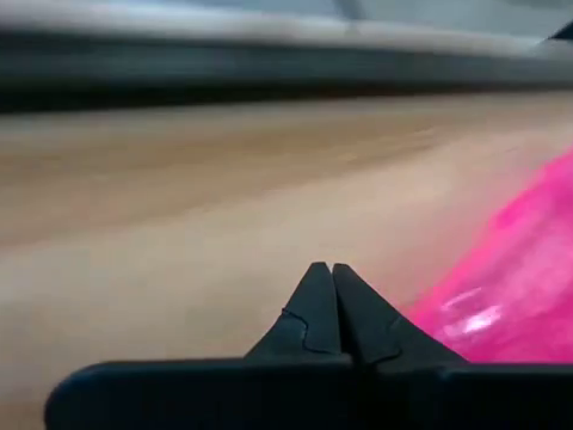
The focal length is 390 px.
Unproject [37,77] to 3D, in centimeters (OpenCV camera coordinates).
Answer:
(-7.5, -4.2, 11.9)

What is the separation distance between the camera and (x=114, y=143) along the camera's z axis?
12.3 cm

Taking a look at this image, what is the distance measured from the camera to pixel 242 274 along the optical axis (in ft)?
0.407

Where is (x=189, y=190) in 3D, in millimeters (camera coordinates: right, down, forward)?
(-32, -8, 128)

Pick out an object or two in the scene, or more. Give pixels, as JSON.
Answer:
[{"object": "lid", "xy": [564, 275]}]

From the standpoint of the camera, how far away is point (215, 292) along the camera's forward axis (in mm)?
118

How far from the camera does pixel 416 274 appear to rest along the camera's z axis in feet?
0.491

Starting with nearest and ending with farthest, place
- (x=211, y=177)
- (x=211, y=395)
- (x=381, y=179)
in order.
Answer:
(x=211, y=395)
(x=211, y=177)
(x=381, y=179)

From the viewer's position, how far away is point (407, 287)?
0.146m

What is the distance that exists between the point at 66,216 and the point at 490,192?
180 mm

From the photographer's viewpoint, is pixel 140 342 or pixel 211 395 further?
pixel 140 342

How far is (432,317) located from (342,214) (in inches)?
2.02

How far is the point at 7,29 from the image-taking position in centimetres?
11.9

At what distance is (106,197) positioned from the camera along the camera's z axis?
0.117 meters

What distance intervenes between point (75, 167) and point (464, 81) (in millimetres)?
191

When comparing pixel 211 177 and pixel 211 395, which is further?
pixel 211 177

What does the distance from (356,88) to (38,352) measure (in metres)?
0.151

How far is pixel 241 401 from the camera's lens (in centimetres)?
3.5
